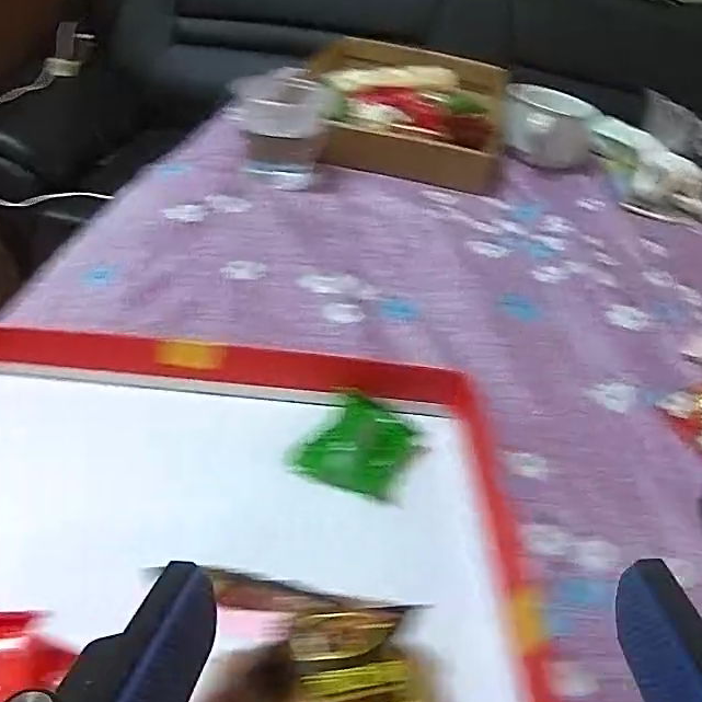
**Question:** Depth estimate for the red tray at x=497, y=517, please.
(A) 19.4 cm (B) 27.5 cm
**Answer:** B

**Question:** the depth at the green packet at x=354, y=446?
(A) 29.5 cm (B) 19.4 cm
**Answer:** A

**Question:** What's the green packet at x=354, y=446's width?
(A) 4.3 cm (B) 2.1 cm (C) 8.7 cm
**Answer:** A

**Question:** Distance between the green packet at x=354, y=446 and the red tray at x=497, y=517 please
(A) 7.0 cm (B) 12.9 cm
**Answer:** A

